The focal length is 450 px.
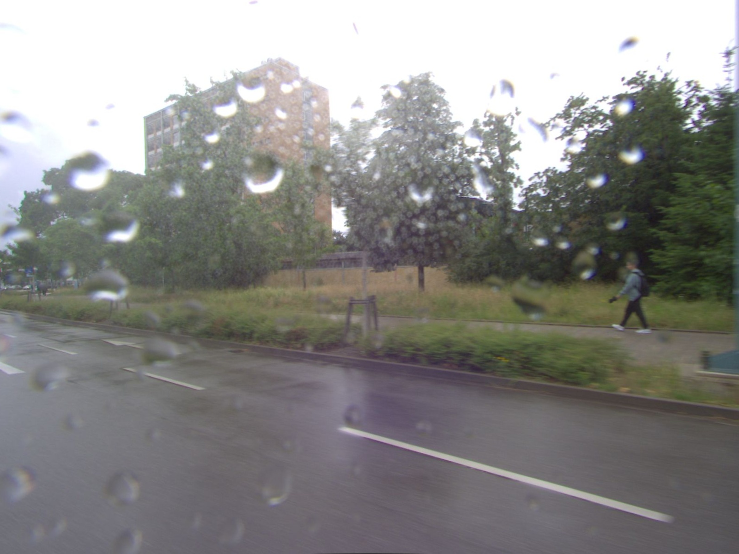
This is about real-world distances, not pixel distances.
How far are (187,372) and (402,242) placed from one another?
48.1 ft

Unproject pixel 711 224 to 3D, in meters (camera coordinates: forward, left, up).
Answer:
(13.75, -10.31, 1.52)

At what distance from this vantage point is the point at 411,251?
76.5ft

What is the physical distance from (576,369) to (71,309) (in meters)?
22.1

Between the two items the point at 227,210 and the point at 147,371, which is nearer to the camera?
the point at 147,371

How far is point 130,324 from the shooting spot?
1696 cm

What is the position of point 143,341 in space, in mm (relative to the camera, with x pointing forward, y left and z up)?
(12992, 6511, -1785)

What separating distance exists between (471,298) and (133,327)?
491 inches

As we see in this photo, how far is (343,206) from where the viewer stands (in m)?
9.83

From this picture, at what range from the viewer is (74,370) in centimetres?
843

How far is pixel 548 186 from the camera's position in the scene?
22491 millimetres

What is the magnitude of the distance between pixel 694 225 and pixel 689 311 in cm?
354

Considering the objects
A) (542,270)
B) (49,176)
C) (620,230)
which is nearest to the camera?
(620,230)

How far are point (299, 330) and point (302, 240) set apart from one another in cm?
1661

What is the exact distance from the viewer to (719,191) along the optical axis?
13.0 metres

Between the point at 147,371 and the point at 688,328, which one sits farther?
the point at 688,328

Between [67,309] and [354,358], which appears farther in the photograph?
[67,309]

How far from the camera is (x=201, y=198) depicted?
31.5m

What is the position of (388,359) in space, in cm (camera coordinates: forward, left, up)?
(855, -36, -151)

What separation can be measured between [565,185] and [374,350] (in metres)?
17.4

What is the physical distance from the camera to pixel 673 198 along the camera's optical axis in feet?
60.0

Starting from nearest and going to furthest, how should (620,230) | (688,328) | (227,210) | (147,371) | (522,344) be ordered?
(522,344), (147,371), (688,328), (620,230), (227,210)

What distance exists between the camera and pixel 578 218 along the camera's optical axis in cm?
2422
